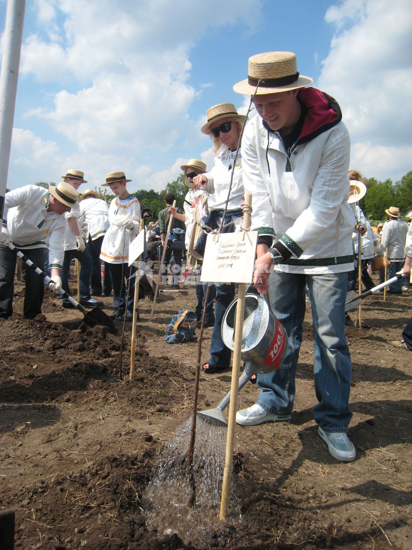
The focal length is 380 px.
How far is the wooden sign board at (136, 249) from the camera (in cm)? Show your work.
Endpoints: (144, 228), (129, 266)
Actual size ~ 34.6 cm
Size in the image = sqrt((144 - 129)**2 + (266 - 228)**2) = 41 px
Depth = focal length * actual size / size in the image = 380 * 34.6 / 41 = 320.7 cm
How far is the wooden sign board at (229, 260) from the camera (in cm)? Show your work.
Endpoints: (203, 257), (255, 257)
Actual size ~ 22.6 cm
Size in the image = 255 - 203 = 52 px
Depth = focal length * actual size / size in the image = 380 * 22.6 / 52 = 165.2 cm
